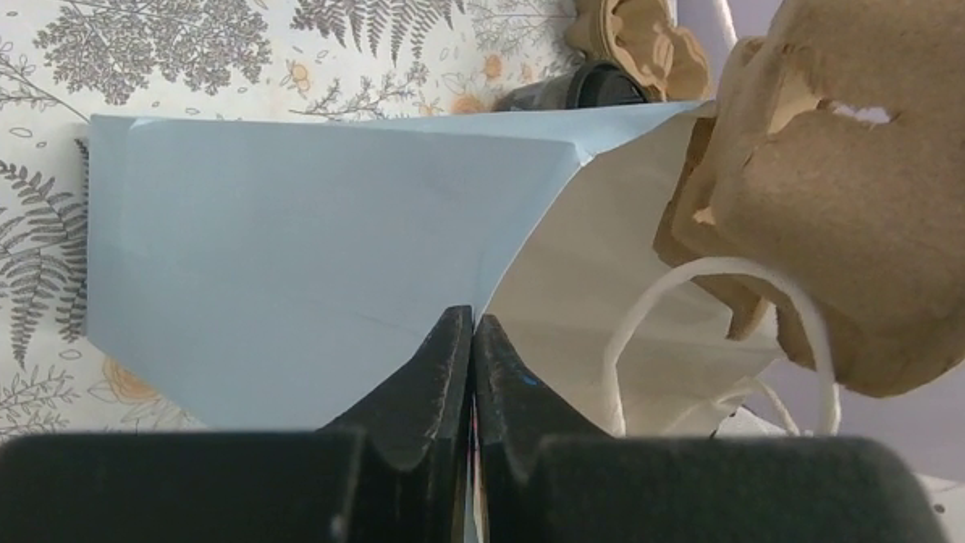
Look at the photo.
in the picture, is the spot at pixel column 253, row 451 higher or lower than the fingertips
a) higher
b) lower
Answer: b
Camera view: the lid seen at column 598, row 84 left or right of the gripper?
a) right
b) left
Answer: a
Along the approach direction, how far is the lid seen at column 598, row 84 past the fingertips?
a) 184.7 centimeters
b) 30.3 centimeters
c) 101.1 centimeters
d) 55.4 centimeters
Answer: b
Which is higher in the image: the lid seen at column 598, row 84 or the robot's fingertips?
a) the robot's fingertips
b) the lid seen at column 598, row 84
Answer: b
